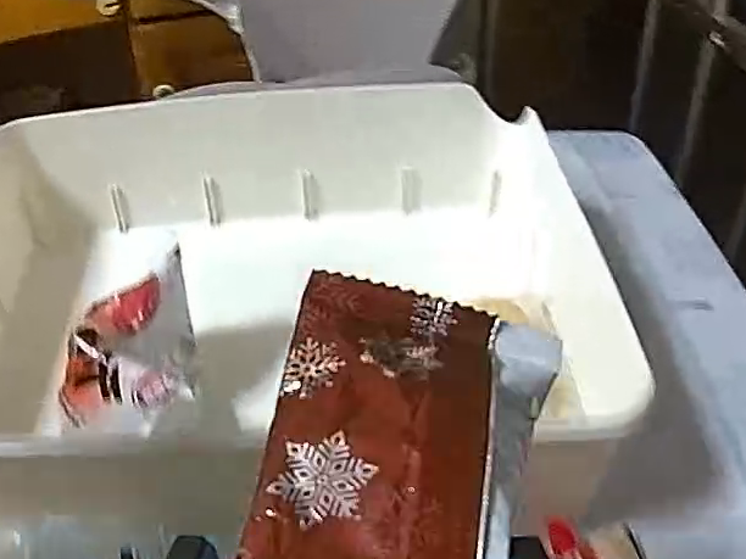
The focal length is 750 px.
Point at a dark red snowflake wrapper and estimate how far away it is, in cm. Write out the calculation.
Pixel: (373, 497)
Edge pixels: (259, 476), (481, 534)
Size in the image = √((481 - 259)² + (534 - 476)²) = 229 px
Real size ≈ 3.5 cm
Distance = focal length × real size / size in the image = 750 × 3.5 / 229 = 11.5 cm
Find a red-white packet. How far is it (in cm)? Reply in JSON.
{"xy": [129, 351], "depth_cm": 29.7}
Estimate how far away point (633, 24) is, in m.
0.74
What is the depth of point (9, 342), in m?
0.40
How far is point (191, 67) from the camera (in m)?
1.09
